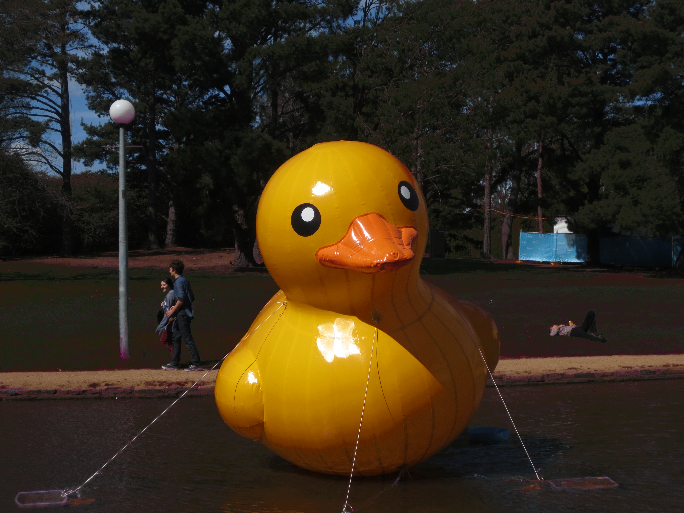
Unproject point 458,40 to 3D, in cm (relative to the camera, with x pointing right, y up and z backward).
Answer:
(643, 1195, -3791)

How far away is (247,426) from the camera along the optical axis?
5.64m

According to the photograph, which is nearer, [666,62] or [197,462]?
[197,462]

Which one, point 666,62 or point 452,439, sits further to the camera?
point 666,62

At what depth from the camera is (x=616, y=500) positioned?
5652 mm

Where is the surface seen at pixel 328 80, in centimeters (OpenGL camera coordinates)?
(-68, 870, -3384)

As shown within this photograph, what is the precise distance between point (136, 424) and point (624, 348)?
9533mm

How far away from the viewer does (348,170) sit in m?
5.50

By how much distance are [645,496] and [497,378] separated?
201 inches

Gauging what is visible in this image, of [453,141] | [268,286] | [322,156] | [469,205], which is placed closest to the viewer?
[322,156]

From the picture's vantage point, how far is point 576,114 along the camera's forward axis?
1516 inches

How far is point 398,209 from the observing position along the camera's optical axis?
550 cm

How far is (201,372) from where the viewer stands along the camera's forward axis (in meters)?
11.2

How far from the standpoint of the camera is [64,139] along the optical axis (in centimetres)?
4022

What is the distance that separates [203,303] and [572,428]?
47.5 ft

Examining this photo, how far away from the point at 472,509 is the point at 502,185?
5293cm

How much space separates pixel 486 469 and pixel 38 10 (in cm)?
2660

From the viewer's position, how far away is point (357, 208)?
5.39 meters

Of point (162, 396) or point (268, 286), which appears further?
point (268, 286)

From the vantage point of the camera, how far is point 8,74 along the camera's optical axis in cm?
2892

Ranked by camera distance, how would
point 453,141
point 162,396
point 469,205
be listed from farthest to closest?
point 469,205 > point 453,141 > point 162,396

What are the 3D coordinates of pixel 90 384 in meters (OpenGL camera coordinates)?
(-3.83, -1.95, -10.44)

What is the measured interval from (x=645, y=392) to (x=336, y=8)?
89.5 ft
